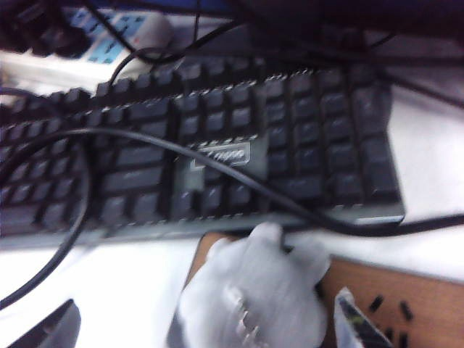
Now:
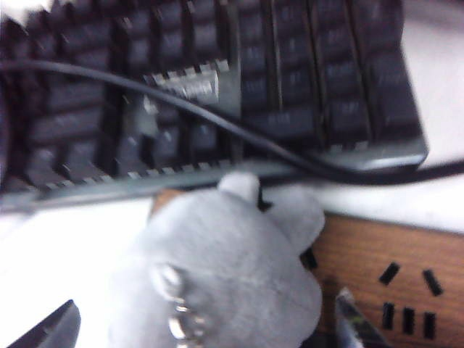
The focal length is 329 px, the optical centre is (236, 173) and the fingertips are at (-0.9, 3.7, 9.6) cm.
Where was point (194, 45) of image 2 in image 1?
[232, 122]
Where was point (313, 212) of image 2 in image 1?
[322, 255]
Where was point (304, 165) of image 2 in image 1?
[315, 219]
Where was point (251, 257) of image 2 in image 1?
[284, 284]
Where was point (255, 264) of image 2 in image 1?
[286, 289]
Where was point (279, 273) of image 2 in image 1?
[301, 296]
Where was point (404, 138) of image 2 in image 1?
[388, 202]
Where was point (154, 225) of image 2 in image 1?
[219, 260]
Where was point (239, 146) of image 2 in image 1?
[266, 202]
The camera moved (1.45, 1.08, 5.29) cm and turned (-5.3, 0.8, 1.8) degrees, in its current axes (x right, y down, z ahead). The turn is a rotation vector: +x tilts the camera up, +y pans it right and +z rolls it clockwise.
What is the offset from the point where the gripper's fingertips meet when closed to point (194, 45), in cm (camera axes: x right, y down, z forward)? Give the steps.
In image 1: (232, 122)
Lens distortion: small
With the camera's turn undone = (232, 122) rotated by (5.3, -0.8, -1.8) degrees = (225, 91)
Parallax in y = 91 - 45 = 46 px
Pixels from centre = 91 - 173 = -82 px
Depth = (focal length * move down - pixels from centre * move ahead) / parallax = (329 * 1.08 - (-82) * 5.29) / 46 = (355.32 - (-433.78)) / 46 = 789.1 / 46 = 17.2 cm
Right of the camera = (x - centre x) * depth / focal length = (194 - 236) * 17.2 / 329 = -2.2 cm
Down from the camera = (y - centre y) * depth / focal length = (45 - 173) * 17.2 / 329 = -6.7 cm
Offset = (right, down, depth) - fingertips = (-2.2, -6.7, 17.2) - (-0.9, 3.7, 9.6) = (-1.3, -10.4, 7.6) cm
Between the fingers? no
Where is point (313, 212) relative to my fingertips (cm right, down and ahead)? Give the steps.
In image 1: (322, 255)
Lens distortion: small
With the camera's turn undone = (322, 255) rotated by (5.3, -0.8, -1.8) degrees = (318, 221)
Parallax in y = 221 - 212 = 9 px, too small to triangulate
Depth ≈ 11.4 cm
Right of the camera = (x - centre x) * depth / focal length = (313 - 236) * 11.4 / 329 = 2.7 cm
Down from the camera = (y - centre y) * depth / focal length = (212 - 173) * 11.4 / 329 = 1.4 cm
Offset = (right, down, depth) - fingertips = (2.7, 1.4, 11.4) - (-0.9, 3.7, 9.6) = (3.6, -2.3, 1.8) cm
Between the fingers? no
